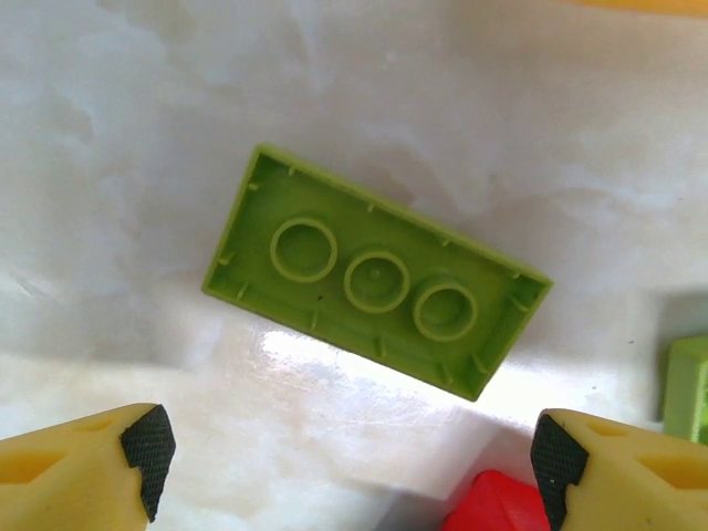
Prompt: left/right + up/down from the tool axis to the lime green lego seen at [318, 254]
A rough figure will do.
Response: About 7 mm left and 35 mm up.

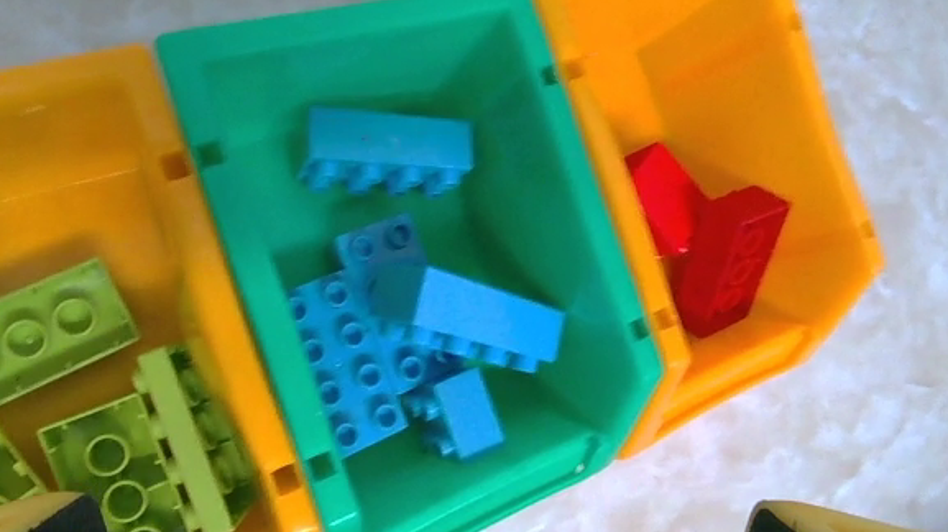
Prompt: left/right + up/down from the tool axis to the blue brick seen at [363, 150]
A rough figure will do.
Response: About 21 mm left and 16 mm up.

